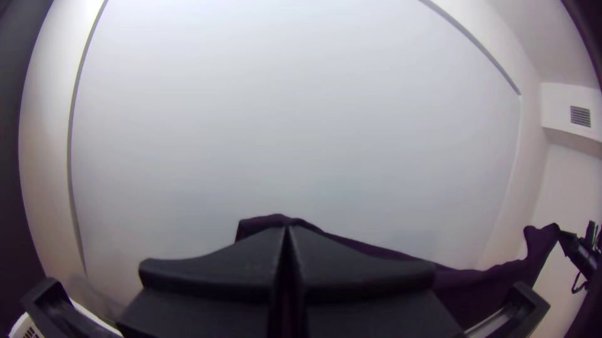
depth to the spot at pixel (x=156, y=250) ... 52.9 cm
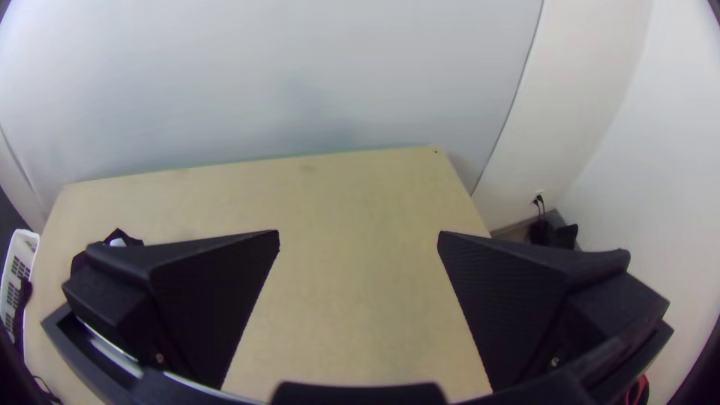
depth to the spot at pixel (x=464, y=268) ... 8.3 cm
